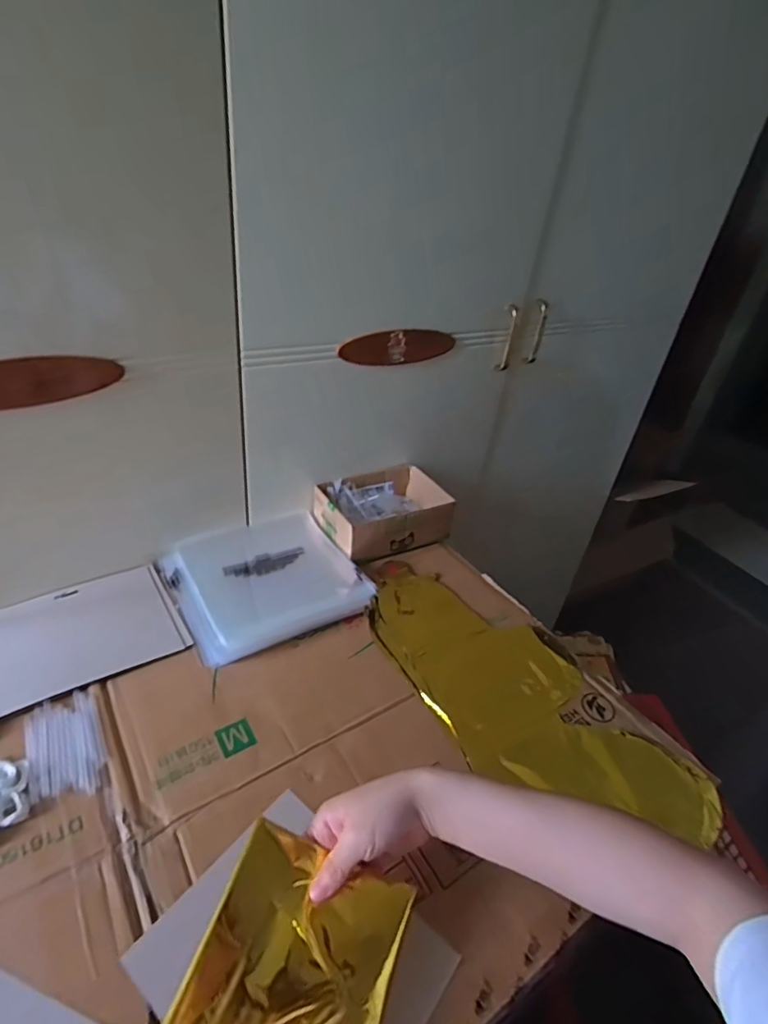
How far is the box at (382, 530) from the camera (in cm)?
81.3
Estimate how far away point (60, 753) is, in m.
0.502
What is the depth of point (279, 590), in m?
0.692
